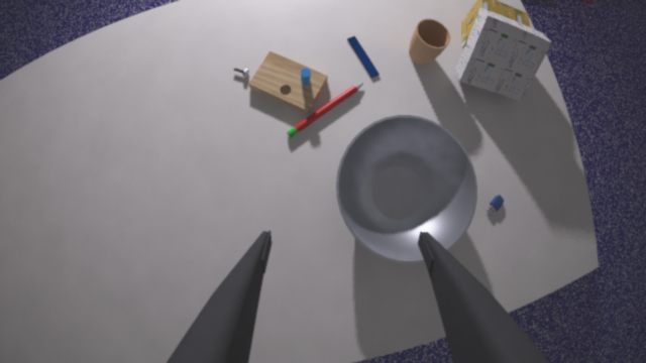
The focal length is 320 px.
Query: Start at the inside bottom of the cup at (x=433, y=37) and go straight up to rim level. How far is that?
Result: 6.1 centimetres
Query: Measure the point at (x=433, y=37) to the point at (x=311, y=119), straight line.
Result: 23.2 centimetres
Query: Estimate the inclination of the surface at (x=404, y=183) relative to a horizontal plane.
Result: 0°
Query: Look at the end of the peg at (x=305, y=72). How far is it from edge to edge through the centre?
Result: 1.4 centimetres
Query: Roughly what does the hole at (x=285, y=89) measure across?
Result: 1.6 centimetres
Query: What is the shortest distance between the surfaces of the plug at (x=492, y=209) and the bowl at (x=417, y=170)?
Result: 6.9 centimetres
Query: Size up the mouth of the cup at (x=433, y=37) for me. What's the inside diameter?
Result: 4.9 centimetres
